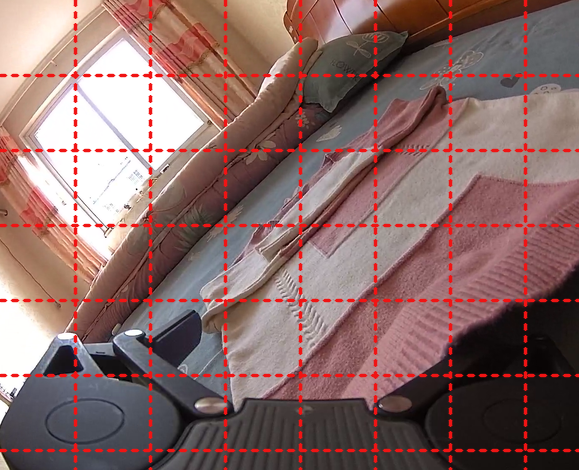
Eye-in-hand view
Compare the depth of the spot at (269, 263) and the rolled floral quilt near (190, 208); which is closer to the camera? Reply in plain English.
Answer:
Going with the spot at (269, 263).
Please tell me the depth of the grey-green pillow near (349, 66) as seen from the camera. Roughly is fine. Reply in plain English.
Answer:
I'd estimate 36 inches.
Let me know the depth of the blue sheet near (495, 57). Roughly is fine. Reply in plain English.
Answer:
16 inches from the camera.
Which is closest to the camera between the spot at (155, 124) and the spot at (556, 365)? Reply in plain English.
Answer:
The spot at (556, 365).
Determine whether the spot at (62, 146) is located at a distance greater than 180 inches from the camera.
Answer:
no
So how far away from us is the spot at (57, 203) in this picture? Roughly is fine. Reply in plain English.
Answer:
The depth is 84 inches.
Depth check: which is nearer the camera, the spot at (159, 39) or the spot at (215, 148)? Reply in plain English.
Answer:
The spot at (215, 148), I think.
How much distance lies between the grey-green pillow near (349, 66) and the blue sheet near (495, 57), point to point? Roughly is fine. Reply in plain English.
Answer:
Somewhere around 23 inches.
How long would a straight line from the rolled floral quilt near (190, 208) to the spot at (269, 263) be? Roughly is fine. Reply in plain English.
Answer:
29 inches or so.
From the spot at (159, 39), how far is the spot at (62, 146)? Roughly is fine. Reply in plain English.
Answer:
Roughly 52 inches.
